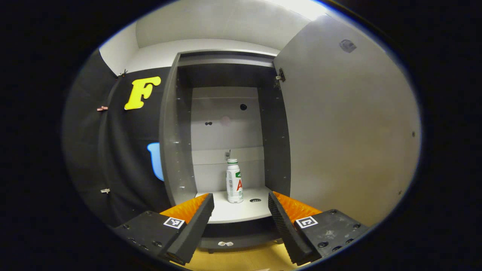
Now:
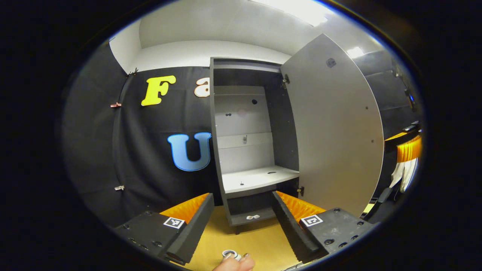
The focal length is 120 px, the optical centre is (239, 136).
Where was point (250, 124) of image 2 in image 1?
[235, 136]
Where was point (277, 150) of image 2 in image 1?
[267, 170]
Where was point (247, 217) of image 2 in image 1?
[219, 243]
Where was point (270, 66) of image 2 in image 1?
[260, 59]
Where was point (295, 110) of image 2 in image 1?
[291, 121]
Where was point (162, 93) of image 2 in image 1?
[145, 96]
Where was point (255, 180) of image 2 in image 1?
[227, 211]
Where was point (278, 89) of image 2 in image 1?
[272, 90]
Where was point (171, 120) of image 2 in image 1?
[152, 126]
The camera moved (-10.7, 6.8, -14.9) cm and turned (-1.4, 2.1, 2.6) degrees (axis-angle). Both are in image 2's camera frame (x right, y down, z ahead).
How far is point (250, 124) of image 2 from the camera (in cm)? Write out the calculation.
Same point in image 1: (235, 136)
Lens distortion: small
Corrected for the turn = (235, 136) rotated by (1.4, -2.1, -2.6) degrees = (231, 133)
Disparity in x = 231 − 250 = -19 px
Pixels from centre = 231 − 239 = -8 px
Depth = (focal length × move right − pixels from centre × move ahead) ÷ disparity = (120 × (-10.7) − (-8) × (-14.9)) ÷ (-19) = (-1284 − 119.2) ÷ (-19) = -1403.2 ÷ (-19) = 73.9 cm
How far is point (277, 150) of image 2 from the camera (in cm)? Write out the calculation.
Same point in image 1: (267, 170)
Lens distortion: too large to triangulate
Depth ≈ 70.1 cm
